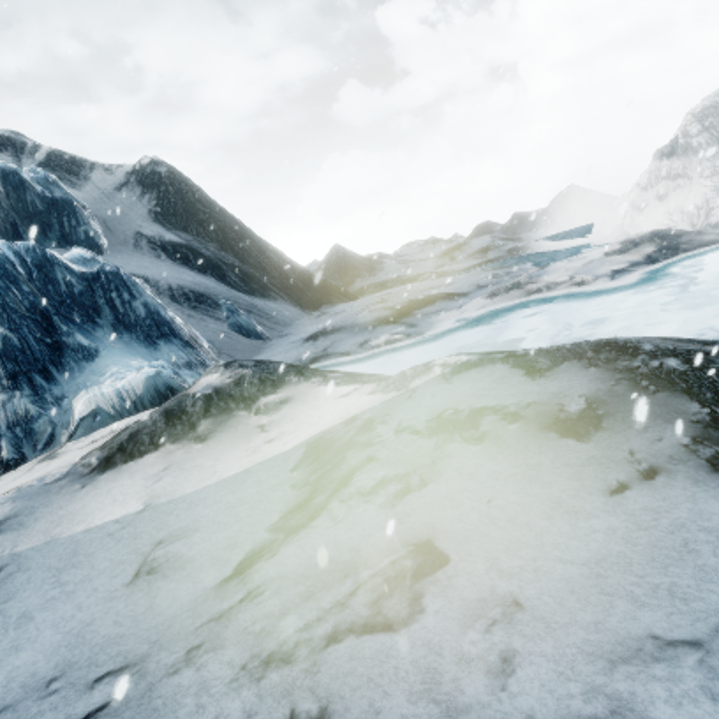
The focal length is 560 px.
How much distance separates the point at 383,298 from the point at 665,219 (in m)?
12.1

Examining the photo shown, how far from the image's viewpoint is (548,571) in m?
3.48

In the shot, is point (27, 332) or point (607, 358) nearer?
point (607, 358)

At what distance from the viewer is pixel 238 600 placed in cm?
426

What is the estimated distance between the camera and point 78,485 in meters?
8.52

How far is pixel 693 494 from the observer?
150 inches

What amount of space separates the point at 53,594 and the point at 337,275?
39.8 m

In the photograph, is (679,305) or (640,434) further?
(679,305)

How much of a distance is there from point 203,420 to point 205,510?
2.95m

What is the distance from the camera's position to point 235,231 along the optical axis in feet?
97.3

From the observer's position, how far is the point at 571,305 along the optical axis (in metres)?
14.1

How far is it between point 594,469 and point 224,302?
20.3 m

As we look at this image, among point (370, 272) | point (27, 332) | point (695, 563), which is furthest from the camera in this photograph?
point (370, 272)

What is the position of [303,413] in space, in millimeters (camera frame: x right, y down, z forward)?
(-781, 770, 8423)

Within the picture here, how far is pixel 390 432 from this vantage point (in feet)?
20.1

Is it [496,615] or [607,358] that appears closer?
[496,615]

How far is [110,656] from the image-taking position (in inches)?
169

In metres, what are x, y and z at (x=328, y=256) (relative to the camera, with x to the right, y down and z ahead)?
(-2.34, -8.48, 45.77)

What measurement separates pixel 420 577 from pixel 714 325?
27.2 ft

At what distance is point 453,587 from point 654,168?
79.6 feet

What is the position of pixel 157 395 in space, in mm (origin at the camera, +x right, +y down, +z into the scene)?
(-4280, 741, 12507)

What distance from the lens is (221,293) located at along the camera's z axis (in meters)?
23.9

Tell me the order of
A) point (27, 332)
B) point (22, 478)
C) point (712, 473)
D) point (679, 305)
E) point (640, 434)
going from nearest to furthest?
point (712, 473)
point (640, 434)
point (22, 478)
point (679, 305)
point (27, 332)
